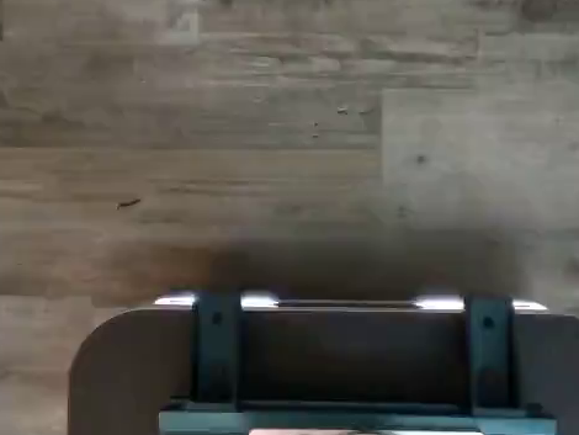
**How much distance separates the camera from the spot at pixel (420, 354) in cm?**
65.8 centimeters

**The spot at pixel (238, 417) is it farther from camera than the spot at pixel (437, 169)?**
no

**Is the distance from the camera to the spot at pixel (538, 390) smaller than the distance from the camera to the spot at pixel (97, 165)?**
yes

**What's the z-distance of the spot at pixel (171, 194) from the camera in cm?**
100.2 centimeters

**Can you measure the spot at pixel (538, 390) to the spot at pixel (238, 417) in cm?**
26.6 centimeters

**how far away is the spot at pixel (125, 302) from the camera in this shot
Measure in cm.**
100.8 centimeters

